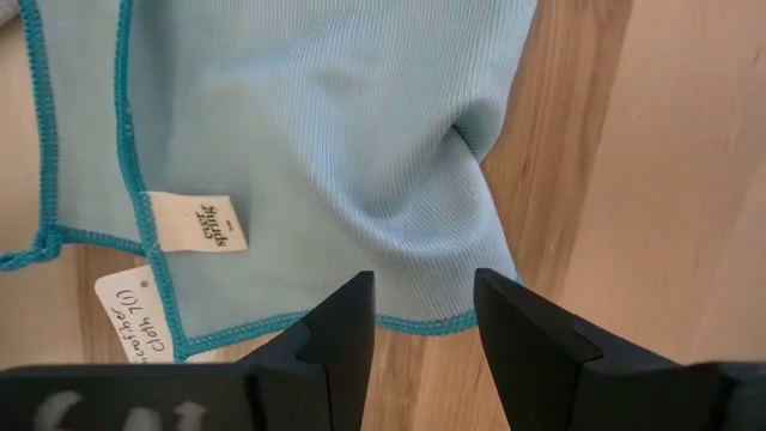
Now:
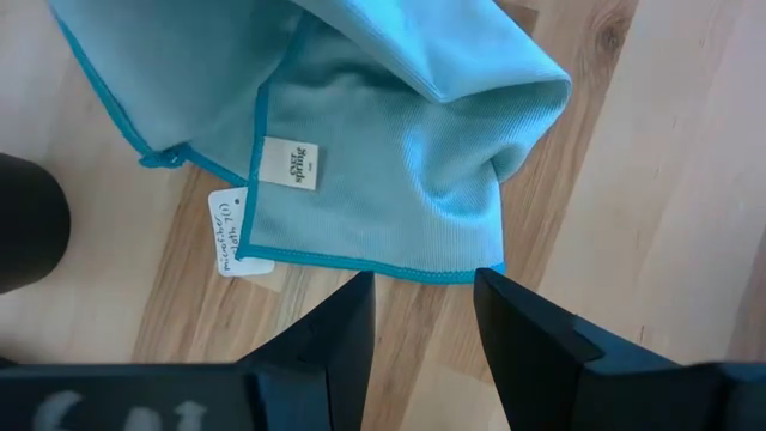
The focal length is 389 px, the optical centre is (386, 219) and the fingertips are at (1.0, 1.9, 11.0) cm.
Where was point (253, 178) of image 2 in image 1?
[154, 252]
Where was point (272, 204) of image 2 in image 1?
[196, 278]
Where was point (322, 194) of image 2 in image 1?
[254, 251]
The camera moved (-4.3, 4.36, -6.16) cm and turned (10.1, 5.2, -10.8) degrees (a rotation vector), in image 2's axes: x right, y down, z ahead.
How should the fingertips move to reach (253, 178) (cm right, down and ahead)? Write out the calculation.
In image 1: (154, 252)
Lens distortion: small
With the camera's turn undone = (154, 252) rotated by (-10.1, -5.2, 10.8) degrees = (88, 275)
Parallax in x = 88 - 253 = -165 px
Pixels from centre = 88 - 386 = -298 px
Depth = (focal length * move right - pixels from centre * move ahead) / parallax = (389 * (-4.3) - (-298) * (-6.16)) / (-165) = (-1672.7 - 1835.68) / (-165) = -3508.38 / (-165) = 21.3 cm
Right of the camera = (x - centre x) * depth / focal length = (253 - 386) * 21.3 / 389 = -7.3 cm
Down from the camera = (y - centre y) * depth / focal length = (178 - 219) * 21.3 / 389 = -2.2 cm
From the fingertips = (right, down, depth) - fingertips = (-7.3, -2.2, 21.3) - (1.0, 1.9, 11.0) = (-8.3, -4.1, 10.3) cm
If I closed now, would that point be between the fingertips? no
